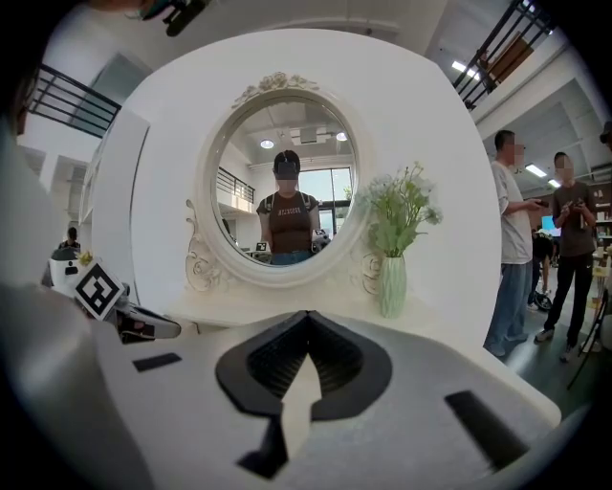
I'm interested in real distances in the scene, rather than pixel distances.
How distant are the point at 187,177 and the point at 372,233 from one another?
2.041 ft

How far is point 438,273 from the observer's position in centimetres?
31.1

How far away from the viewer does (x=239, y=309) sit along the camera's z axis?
33.1 cm

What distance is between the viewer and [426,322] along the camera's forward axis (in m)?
0.21

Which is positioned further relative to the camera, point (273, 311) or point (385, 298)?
point (273, 311)

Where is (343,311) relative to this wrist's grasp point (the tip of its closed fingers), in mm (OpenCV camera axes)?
(90, 114, 208)

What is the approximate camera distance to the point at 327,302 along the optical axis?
353 mm

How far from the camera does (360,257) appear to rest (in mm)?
337

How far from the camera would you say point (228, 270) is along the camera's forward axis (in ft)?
1.22

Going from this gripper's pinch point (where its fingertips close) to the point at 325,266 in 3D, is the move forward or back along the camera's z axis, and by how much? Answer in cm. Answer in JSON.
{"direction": "forward", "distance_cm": 23.3}

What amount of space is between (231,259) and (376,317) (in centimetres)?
38.3

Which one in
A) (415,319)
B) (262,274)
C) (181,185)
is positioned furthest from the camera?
(181,185)

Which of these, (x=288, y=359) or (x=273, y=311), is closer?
(x=288, y=359)

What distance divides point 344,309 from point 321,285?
0.268ft

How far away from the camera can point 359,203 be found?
0.863 feet

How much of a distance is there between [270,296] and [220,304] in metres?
0.15

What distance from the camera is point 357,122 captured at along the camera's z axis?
32.0cm

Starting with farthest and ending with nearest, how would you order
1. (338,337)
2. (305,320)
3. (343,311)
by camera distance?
1. (343,311)
2. (305,320)
3. (338,337)

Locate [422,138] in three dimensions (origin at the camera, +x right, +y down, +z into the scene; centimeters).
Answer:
(33.3, -30.1, 30.2)

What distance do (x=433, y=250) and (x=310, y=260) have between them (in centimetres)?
33.1

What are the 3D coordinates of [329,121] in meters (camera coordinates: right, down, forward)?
(0.064, -0.370, 0.367)

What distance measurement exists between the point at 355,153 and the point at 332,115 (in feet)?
0.56

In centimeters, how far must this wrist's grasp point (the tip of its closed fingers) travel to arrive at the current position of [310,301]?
27.4

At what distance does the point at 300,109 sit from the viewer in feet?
1.25

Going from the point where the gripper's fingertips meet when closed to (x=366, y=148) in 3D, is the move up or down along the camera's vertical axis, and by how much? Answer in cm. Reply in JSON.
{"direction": "up", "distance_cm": 28.9}

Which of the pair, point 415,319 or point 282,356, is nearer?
point 282,356

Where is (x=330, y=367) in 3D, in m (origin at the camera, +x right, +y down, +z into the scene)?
(0.014, 0.082, 0.075)
